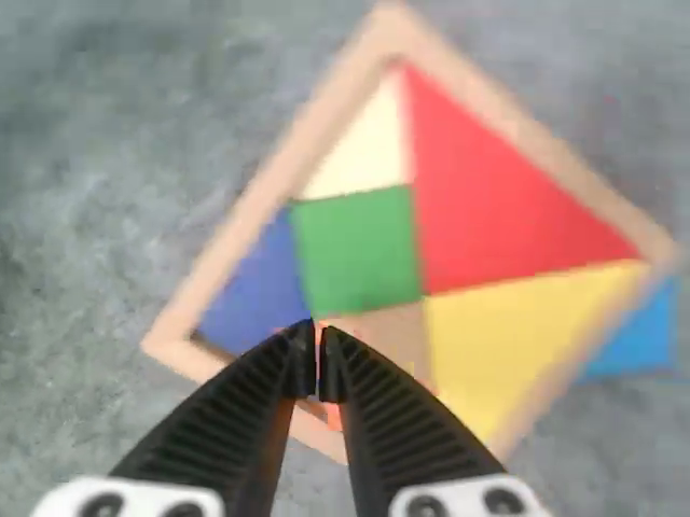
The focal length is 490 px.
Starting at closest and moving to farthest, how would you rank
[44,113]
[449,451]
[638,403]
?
[449,451] → [44,113] → [638,403]

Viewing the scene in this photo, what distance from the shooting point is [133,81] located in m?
0.141

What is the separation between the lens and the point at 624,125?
0.152m

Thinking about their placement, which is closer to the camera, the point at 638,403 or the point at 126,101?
the point at 126,101

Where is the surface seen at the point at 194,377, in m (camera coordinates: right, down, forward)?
(-0.045, 0.039, 0.151)

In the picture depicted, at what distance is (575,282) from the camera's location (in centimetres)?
15.3

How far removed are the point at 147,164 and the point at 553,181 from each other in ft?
0.396

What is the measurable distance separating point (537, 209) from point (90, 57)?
0.136 meters

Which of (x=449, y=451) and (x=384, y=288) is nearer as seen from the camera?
(x=449, y=451)

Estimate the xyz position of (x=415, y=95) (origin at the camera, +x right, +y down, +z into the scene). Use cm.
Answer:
(2.1, -4.4, 13.8)

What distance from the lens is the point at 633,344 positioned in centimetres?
15.9

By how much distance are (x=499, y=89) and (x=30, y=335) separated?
6.43 inches

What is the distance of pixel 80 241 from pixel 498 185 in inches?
4.99

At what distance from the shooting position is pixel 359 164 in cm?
14.7

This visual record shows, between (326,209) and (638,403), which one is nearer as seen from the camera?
(326,209)

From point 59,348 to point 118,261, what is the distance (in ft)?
0.114

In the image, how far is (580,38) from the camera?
0.146 metres

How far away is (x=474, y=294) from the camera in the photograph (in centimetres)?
15.1

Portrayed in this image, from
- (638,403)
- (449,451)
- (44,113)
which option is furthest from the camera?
(638,403)

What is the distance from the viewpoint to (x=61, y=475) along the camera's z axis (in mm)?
164

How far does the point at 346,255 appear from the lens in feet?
0.478

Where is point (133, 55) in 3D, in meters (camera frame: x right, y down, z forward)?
(-0.058, -0.056, 0.139)
